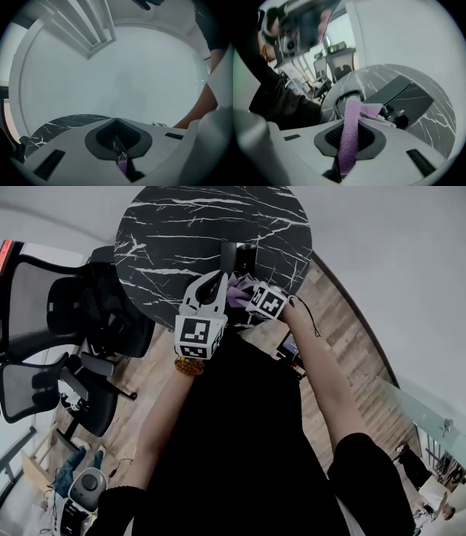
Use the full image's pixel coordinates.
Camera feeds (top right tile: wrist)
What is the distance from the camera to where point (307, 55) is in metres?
1.66

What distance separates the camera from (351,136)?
0.07 metres

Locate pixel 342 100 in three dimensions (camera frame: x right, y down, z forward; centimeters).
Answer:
(-4.2, 3.9, 26.8)

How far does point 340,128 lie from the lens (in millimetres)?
77

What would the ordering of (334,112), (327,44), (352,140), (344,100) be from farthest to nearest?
(327,44)
(344,100)
(334,112)
(352,140)

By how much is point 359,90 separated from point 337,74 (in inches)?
32.82

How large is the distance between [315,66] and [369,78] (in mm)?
1391

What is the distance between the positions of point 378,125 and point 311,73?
3.18 metres

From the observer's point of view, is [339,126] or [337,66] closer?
[339,126]

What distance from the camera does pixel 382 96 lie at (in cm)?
13.7

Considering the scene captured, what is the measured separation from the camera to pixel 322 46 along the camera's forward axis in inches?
44.90

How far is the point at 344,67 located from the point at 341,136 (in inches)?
39.51

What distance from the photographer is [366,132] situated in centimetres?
6.6

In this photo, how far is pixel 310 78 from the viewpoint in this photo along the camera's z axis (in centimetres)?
251.6

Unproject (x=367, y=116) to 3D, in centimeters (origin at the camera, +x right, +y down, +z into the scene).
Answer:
(3.1, 4.6, 9.9)

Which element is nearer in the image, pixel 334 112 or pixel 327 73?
pixel 334 112

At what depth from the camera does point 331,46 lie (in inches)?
30.74
